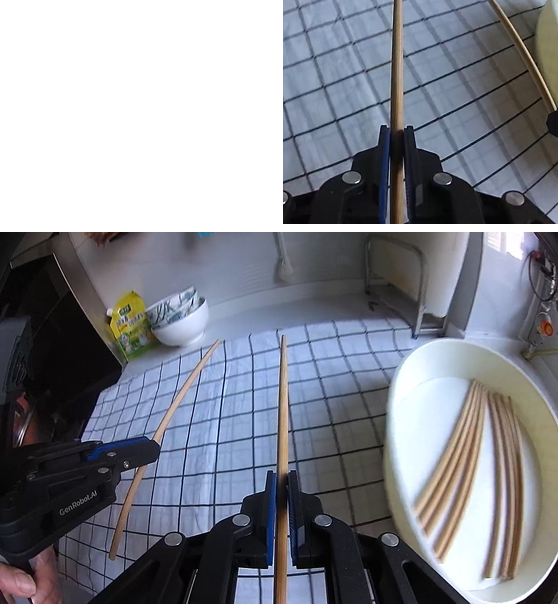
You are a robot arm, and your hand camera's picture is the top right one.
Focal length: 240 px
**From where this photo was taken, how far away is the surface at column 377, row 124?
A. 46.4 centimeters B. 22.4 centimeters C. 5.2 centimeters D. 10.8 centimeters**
B.

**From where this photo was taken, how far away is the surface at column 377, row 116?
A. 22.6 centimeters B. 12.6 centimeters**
A.

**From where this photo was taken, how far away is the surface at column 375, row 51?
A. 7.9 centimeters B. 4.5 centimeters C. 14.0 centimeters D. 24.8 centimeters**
D.

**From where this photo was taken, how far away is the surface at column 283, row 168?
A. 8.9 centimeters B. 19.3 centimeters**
B.

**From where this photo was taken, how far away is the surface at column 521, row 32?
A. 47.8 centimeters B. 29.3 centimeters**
B.

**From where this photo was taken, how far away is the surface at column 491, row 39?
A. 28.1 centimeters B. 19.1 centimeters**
A.

